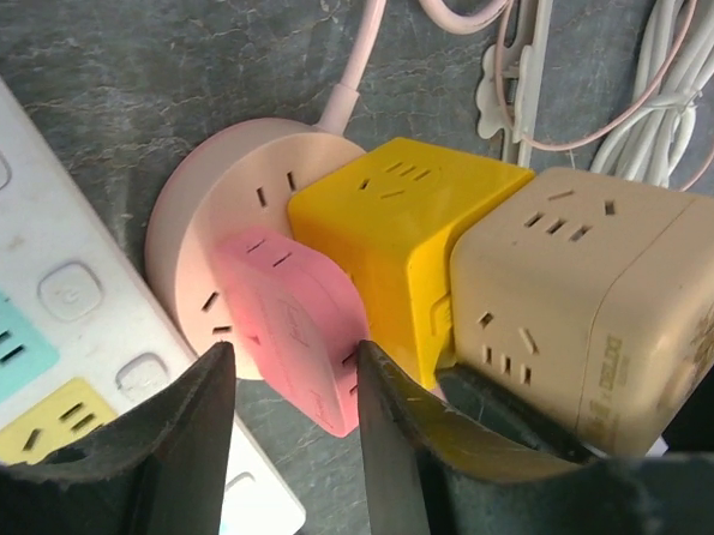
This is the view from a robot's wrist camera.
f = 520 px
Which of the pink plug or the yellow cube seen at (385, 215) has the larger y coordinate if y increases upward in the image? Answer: The yellow cube.
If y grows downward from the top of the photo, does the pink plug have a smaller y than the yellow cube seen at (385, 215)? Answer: No.
